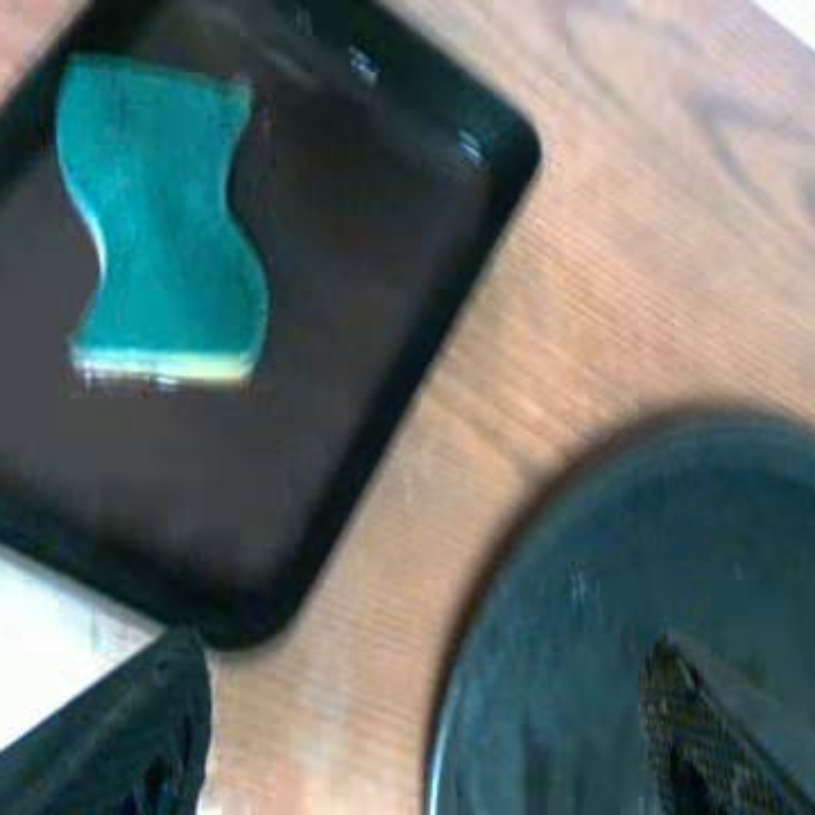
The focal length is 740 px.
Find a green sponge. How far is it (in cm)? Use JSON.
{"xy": [152, 121], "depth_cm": 28.2}
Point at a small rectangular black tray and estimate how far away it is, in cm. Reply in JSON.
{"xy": [177, 494], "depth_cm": 29.9}
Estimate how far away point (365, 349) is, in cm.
33.5
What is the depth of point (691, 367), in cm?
40.8
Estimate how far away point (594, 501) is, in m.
0.36
